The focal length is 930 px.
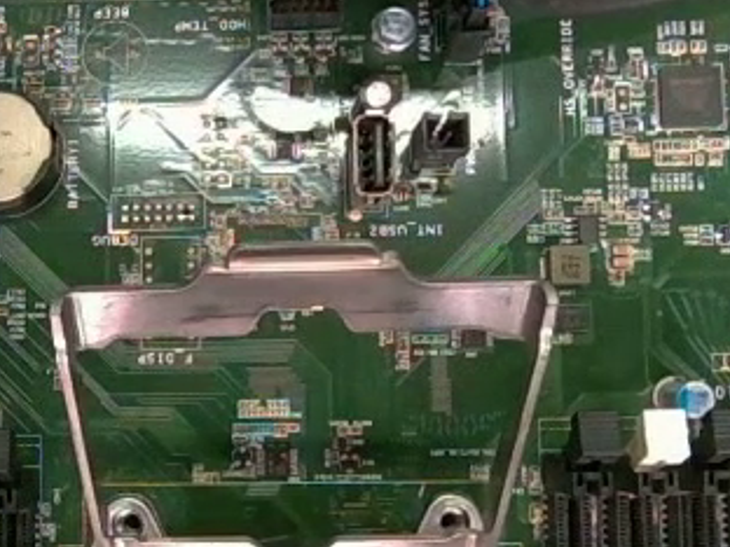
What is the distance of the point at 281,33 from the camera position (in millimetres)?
172

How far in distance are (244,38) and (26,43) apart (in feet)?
0.130

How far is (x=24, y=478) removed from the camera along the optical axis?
0.502 ft

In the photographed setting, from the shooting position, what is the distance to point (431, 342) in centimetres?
16.6

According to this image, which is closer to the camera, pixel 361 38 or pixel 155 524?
pixel 155 524

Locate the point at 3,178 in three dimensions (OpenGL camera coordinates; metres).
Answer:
(-0.063, 0.017, -0.157)

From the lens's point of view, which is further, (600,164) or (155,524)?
(600,164)

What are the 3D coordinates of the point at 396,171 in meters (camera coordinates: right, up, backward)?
(0.005, 0.016, -0.157)

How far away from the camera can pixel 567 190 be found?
17.3cm

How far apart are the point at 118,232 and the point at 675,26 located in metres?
0.106

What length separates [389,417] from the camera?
162 mm

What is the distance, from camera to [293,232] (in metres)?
0.167

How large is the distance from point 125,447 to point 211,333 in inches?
0.99

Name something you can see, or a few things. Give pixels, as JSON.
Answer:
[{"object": "cpu cover", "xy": [310, 269]}]

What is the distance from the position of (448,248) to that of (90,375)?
6.7cm

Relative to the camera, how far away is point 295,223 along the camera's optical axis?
16.7cm

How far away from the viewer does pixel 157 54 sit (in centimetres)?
16.9
